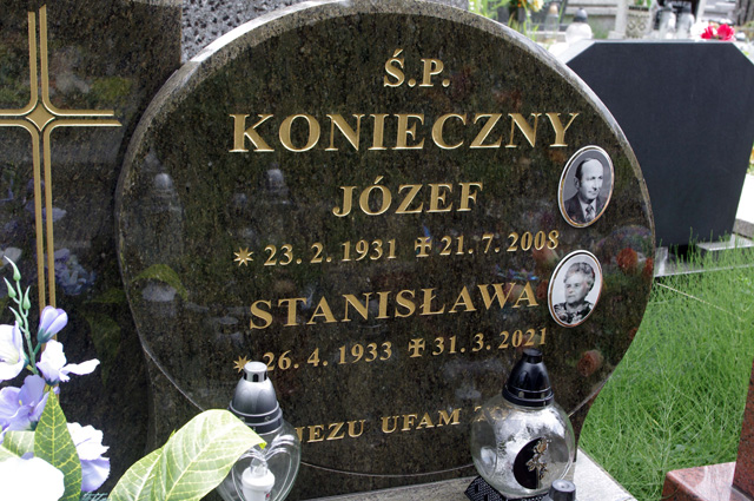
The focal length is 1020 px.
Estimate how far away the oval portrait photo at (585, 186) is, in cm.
156.3
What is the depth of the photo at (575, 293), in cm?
161.1
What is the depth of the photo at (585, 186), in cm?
156.3
